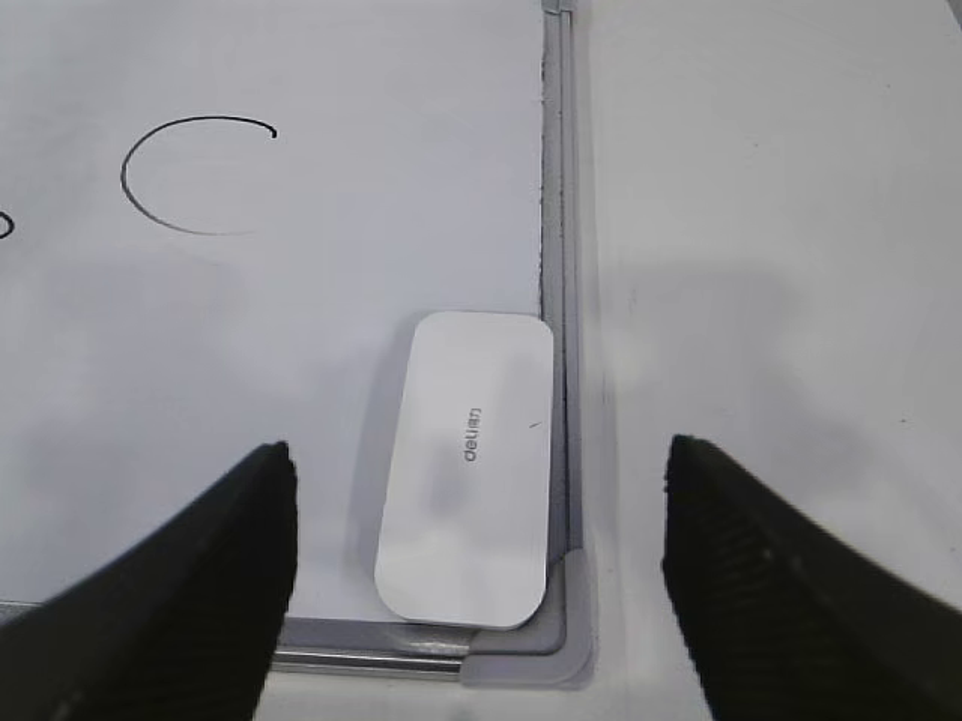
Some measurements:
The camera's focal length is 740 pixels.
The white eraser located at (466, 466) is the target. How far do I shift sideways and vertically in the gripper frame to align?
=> Left 0.2 cm, down 8.9 cm.
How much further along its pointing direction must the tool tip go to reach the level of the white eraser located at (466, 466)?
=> 13.4 cm.
